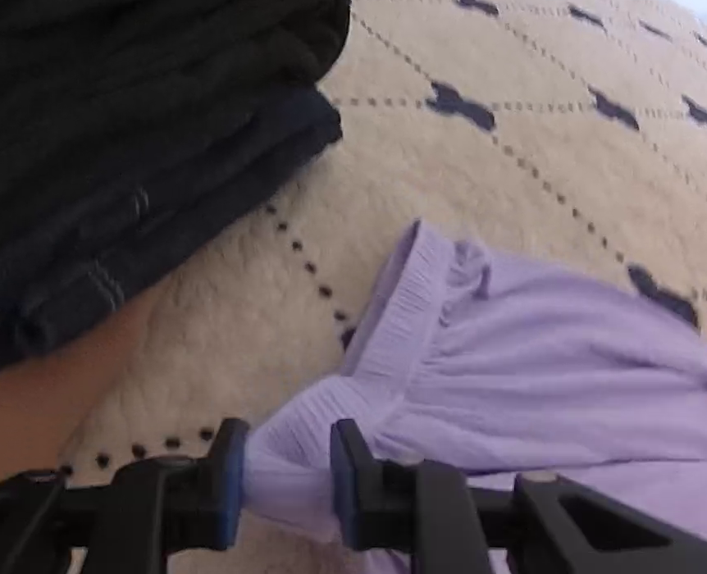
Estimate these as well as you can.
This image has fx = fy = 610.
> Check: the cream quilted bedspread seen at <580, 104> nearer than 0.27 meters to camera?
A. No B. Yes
A.
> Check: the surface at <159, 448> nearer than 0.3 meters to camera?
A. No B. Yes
B.
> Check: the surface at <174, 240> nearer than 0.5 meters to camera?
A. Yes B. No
A.
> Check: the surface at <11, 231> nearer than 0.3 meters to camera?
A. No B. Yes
B.
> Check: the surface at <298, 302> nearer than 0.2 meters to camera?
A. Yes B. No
B.
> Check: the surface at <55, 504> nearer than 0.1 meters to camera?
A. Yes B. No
A.
